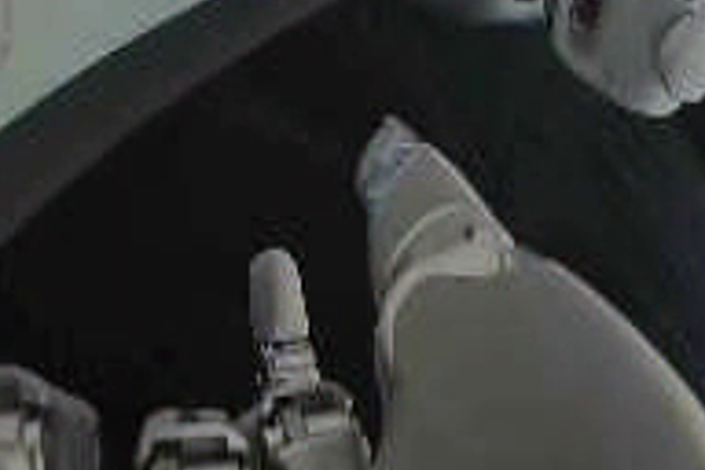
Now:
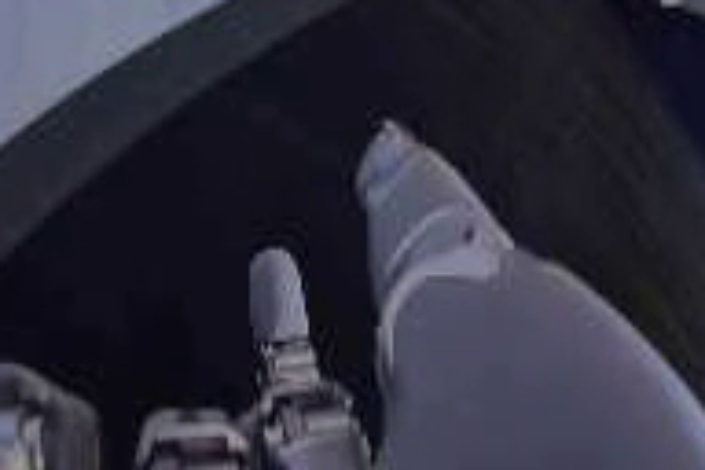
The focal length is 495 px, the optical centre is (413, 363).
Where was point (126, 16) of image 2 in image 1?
[115, 9]
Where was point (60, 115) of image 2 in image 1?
[49, 110]
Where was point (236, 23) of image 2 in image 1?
[228, 19]
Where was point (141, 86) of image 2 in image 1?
[132, 81]
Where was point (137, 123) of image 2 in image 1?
[129, 118]
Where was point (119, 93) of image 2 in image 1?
[109, 88]
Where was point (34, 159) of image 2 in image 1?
[23, 155]
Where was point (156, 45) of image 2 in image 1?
[147, 40]
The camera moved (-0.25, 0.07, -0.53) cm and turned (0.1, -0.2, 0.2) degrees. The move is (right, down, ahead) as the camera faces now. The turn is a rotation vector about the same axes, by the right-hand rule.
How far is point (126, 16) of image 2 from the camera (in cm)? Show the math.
In image 1: (115, 9)
Lens distortion: too large to triangulate
Depth by eye ≈ 19.9 cm
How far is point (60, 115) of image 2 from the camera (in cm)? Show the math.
In image 1: (49, 110)
Lens distortion: too large to triangulate
Depth by eye ≈ 21.4 cm
